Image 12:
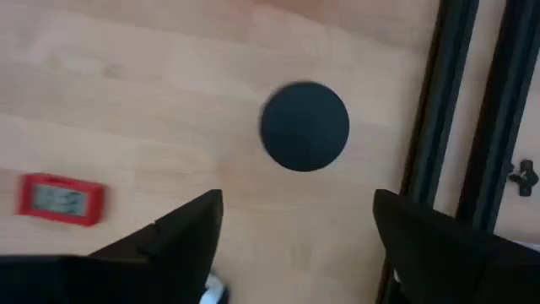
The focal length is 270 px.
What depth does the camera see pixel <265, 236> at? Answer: 23.8 centimetres
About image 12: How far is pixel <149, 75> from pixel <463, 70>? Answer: 25.3 centimetres
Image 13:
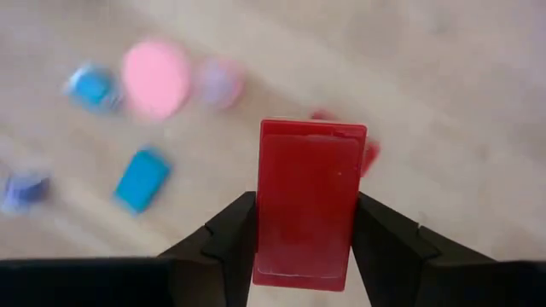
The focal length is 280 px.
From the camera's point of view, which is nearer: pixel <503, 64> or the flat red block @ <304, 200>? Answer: the flat red block @ <304, 200>
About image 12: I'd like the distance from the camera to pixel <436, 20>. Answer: 22.4 centimetres
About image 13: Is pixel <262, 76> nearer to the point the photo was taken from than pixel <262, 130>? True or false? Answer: false
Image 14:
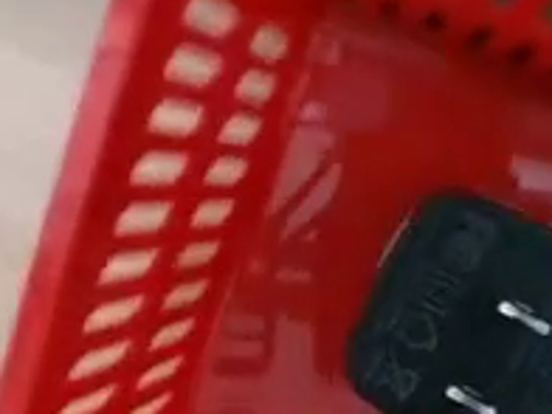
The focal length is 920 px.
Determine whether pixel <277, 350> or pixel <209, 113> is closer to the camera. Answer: pixel <209, 113>
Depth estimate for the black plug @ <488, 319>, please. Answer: 13.0 centimetres
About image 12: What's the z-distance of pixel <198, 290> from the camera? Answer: 8.3 centimetres
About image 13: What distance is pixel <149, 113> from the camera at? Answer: 27.0 centimetres
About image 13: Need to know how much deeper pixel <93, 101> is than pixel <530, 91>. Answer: 6.1 centimetres
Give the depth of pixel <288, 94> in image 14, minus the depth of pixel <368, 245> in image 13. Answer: 7.3 centimetres
